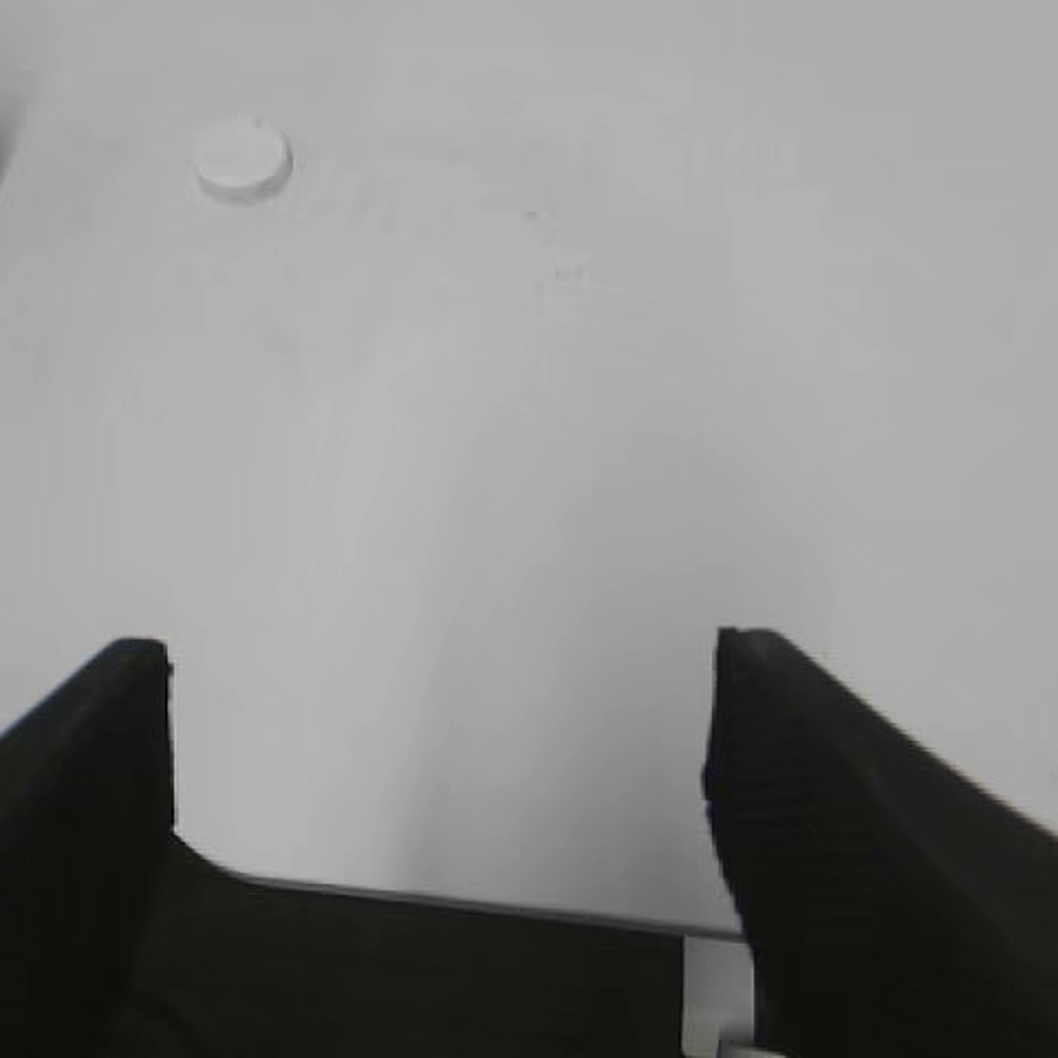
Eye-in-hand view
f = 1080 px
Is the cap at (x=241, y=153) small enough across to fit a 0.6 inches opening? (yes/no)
No.
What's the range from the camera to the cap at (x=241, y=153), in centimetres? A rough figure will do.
46 centimetres.
